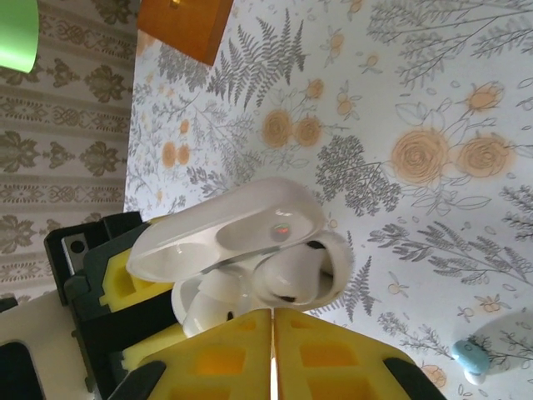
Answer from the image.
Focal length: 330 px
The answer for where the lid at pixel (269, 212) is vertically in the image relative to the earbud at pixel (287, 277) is up.
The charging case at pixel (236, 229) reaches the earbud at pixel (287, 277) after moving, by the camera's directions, 1.3 centimetres right, 1.2 centimetres down and 0.0 centimetres forward.
